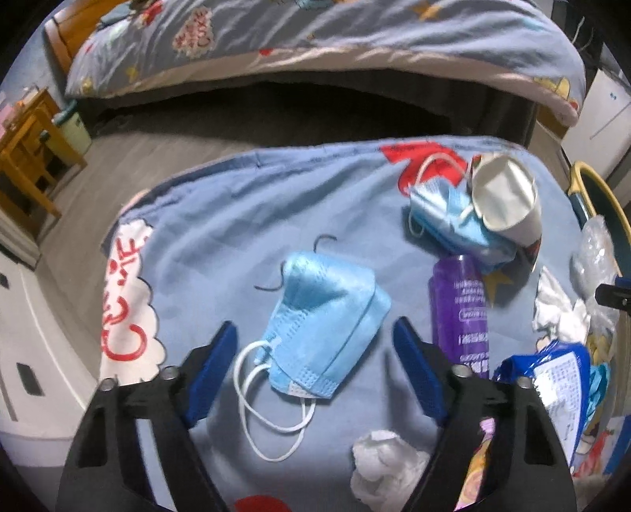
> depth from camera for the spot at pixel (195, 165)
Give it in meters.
0.532 meters
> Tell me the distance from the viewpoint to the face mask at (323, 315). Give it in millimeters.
113 millimeters
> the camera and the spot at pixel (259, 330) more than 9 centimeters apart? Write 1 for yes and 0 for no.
1
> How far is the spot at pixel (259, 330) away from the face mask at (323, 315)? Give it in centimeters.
4.8 centimeters
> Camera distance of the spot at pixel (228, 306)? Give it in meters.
0.144 meters
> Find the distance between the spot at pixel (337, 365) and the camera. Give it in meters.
0.112 meters
